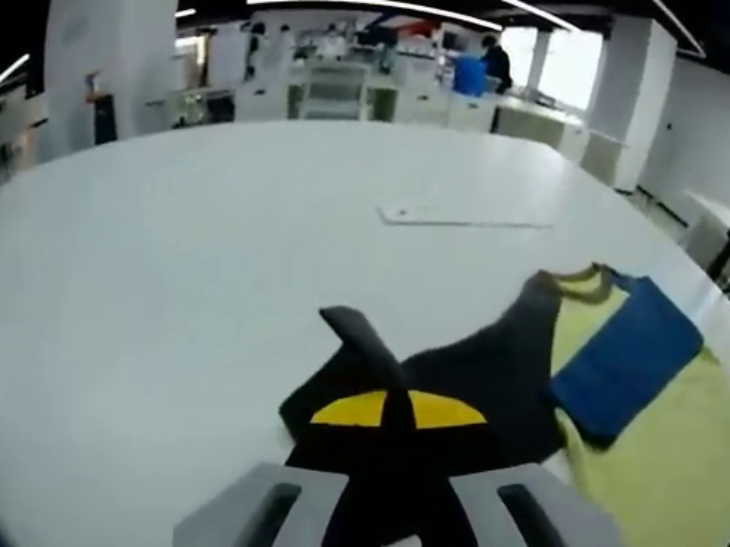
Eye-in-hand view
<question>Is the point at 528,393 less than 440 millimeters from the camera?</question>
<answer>Yes</answer>
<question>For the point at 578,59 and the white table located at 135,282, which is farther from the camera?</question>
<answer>It would be the point at 578,59.</answer>
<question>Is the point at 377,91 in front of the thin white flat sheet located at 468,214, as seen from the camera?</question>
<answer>No</answer>
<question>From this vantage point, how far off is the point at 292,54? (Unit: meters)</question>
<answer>Around 1.789 meters.</answer>
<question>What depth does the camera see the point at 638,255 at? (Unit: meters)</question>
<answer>I'd say 0.405 meters.</answer>
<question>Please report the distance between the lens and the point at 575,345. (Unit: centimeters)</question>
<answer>The depth is 25.1 centimeters.</answer>
